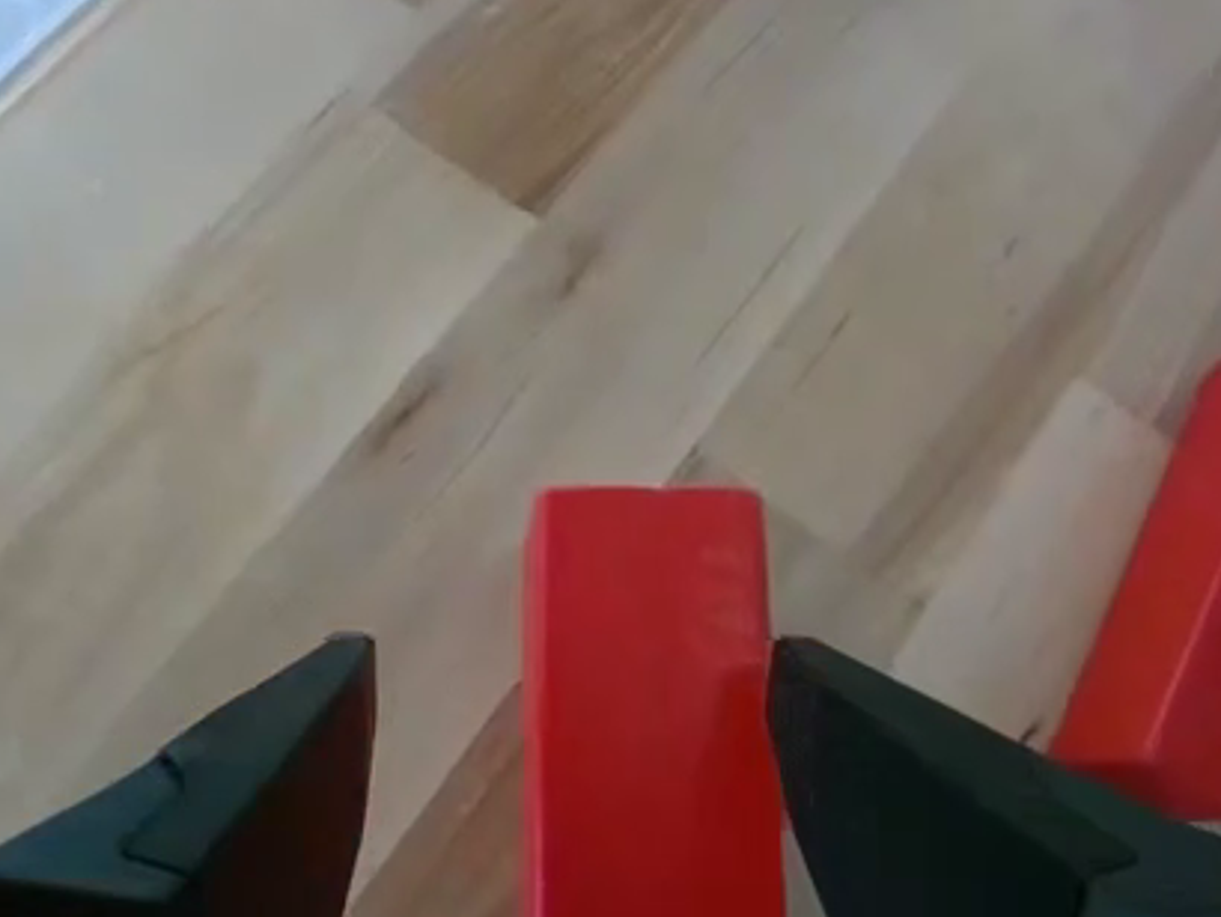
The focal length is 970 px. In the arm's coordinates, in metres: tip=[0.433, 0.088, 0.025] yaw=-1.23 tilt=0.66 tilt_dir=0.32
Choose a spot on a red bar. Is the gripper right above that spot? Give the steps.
Red bar: at (650, 730)
Going straight down, the gripper lands at: (585, 693)
Offset right in the picture ≈ 0.007 m
Offset up in the picture ≈ -0.005 m
Picture right, in the arm's axes = (cos(yaw), sin(yaw)) = (cos(-1.23), sin(-1.23)) = (0.334, -0.942)
Picture up, in the arm's axes = (-sin(yaw), cos(yaw)) = (0.942, 0.334)
Move = offset right × picture right + offset up × picture up = 0.007 × (0.334, -0.942) + (-0.005) × (0.942, 0.334) = (-0.002, -0.008) m
Target = tip + move = (0.433, 0.088) + (-0.002, -0.008) = (0.431, 0.080) m
Distance to move = √((-0.002)² + (-0.008)²) = 0.008 m
Lined up (within 0.02 m)? 0.008 < 0.02, so yes
